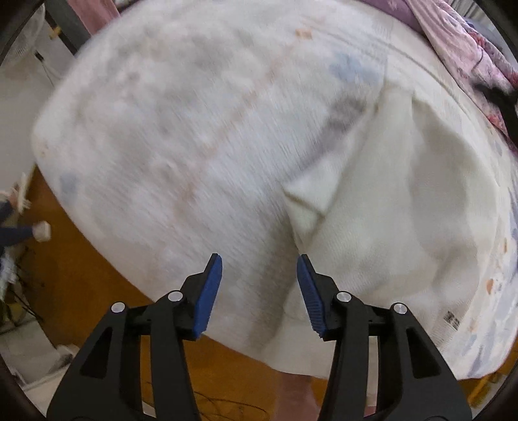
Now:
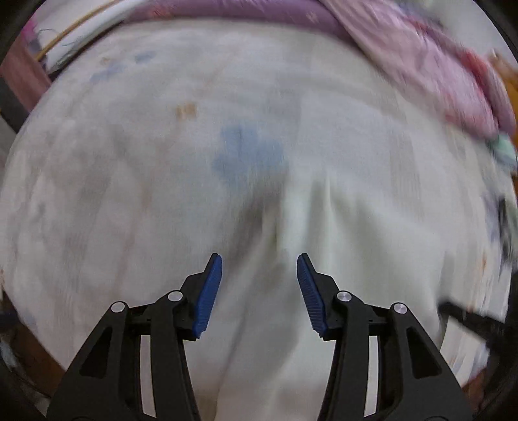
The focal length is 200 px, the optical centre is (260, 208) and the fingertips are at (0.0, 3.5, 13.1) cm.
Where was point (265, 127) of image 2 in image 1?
[365, 61]
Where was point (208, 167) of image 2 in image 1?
[327, 68]
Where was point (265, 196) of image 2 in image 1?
[368, 96]
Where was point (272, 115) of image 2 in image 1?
[369, 57]
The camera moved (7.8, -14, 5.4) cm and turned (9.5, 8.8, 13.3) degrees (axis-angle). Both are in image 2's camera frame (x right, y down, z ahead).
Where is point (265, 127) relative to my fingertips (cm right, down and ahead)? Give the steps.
Same point in image 1: (365, 61)
Lens distortion: too large to triangulate
Depth by eye ≈ 26.1 cm
Right of the camera ≈ 0.7 cm
Down from the camera ≈ -11.3 cm
Offset = (right, down, depth) − fingertips = (0.7, -11.3, 26.1) − (0.0, 3.5, 13.1) = (0.7, -14.8, 13.0) cm
Between the fingers? no
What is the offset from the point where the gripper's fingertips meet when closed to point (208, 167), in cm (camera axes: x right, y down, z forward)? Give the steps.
Same point in image 1: (327, 68)
Lens distortion: too large to triangulate
Depth by eye ≈ 23.2 cm
Right of the camera ≈ -6.2 cm
Down from the camera ≈ -5.0 cm
Offset = (right, down, depth) − fingertips = (-6.2, -5.0, 23.2) − (0.0, 3.5, 13.1) = (-6.2, -8.5, 10.1) cm
Between the fingers? no
